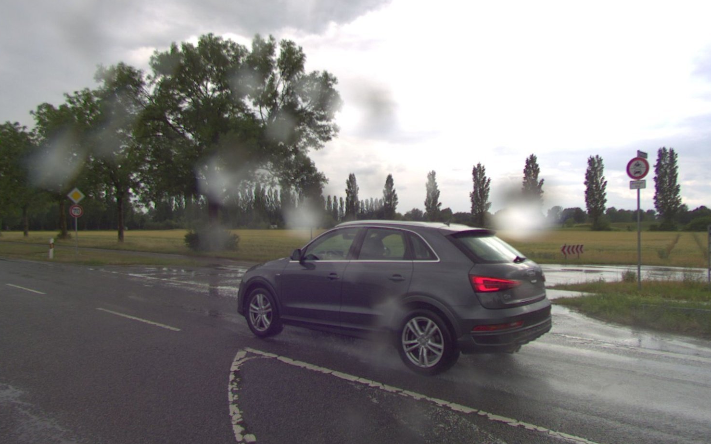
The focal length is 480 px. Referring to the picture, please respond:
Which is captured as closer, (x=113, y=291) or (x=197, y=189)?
(x=113, y=291)

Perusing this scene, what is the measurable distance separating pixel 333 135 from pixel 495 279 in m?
27.8

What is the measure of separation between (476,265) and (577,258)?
0.88m

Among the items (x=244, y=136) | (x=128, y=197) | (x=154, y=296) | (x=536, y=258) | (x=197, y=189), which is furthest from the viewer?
(x=128, y=197)

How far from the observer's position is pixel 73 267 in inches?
780

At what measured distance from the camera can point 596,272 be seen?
386 centimetres

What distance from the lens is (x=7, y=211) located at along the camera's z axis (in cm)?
5831

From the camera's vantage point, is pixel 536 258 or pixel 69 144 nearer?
pixel 536 258

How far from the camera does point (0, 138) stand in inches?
1758

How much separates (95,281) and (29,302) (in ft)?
15.1

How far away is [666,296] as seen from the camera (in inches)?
153

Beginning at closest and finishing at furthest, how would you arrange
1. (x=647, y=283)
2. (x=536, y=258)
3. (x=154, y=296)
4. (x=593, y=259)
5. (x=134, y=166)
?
(x=647, y=283) < (x=593, y=259) < (x=536, y=258) < (x=154, y=296) < (x=134, y=166)

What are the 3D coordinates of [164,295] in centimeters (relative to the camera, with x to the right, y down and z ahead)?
(-434, 163, 1086)

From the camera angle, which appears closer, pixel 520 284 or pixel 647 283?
pixel 647 283

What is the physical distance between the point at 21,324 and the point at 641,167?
14075 mm

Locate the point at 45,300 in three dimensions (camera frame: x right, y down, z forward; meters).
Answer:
(-6.26, 1.55, 9.61)

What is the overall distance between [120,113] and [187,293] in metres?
17.5

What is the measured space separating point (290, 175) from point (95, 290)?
648 inches

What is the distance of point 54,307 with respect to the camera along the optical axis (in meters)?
8.73

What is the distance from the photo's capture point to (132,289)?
11.8 m

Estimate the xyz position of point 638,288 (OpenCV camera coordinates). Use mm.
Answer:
(2212, 506, 3788)

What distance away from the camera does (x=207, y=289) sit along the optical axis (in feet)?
39.7

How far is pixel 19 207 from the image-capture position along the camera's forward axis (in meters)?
50.5
